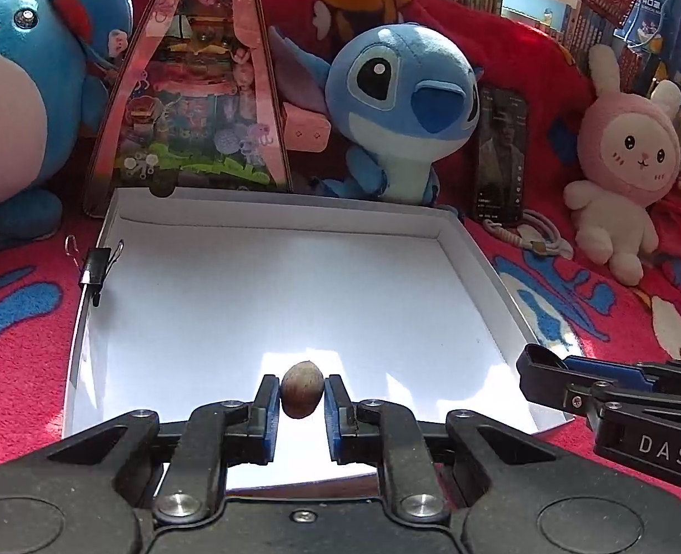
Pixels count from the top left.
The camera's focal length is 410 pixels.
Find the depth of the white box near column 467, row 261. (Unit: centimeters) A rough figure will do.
36cm
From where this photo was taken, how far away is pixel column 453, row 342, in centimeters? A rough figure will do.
31cm
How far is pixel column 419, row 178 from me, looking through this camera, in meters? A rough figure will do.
0.37m
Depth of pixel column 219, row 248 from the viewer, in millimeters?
304mm
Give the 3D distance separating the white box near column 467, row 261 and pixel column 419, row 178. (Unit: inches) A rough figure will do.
3in
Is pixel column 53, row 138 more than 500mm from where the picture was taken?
no
